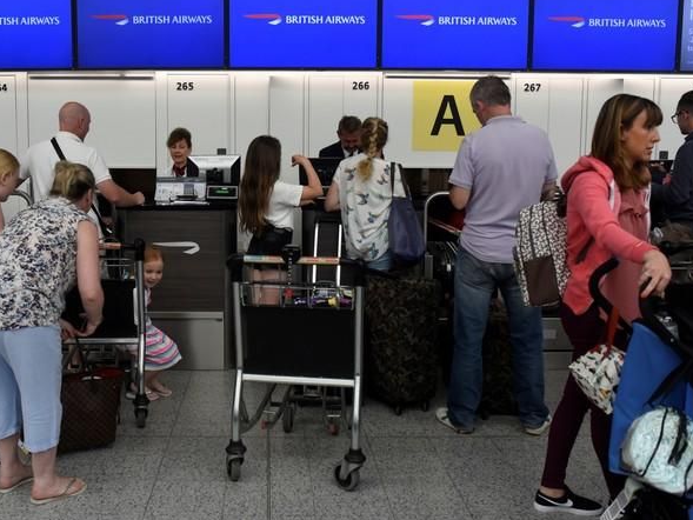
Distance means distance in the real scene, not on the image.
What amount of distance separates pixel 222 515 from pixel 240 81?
4.57 meters

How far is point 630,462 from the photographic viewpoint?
180 cm

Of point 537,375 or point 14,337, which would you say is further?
point 537,375

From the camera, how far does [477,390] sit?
3620 millimetres

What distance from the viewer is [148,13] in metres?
6.12

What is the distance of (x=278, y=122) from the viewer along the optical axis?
6.65 metres

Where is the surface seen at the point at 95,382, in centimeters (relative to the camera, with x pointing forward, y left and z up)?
(321, 105, -52)

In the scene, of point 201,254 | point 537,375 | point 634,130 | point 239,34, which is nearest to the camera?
point 634,130

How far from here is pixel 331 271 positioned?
14.1ft

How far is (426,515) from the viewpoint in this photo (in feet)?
9.12

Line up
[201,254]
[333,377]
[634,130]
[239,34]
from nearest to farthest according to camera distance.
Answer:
[634,130] < [333,377] < [201,254] < [239,34]

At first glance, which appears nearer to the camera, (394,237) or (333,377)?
(333,377)

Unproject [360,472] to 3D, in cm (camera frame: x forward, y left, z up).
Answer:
(317, -6, -87)

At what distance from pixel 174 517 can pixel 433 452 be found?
120 cm

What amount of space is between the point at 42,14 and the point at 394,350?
4.25 metres

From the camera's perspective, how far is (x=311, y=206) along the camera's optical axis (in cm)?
473

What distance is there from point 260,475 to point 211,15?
4.16 m

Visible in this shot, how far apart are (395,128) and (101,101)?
256 centimetres

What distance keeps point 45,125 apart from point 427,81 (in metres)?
3.35

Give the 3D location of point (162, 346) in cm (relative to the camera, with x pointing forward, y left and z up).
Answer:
(404, 97, -46)

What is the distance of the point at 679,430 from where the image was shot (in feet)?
5.77

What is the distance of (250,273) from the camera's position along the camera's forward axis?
13.4ft

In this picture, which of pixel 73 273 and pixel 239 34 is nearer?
pixel 73 273
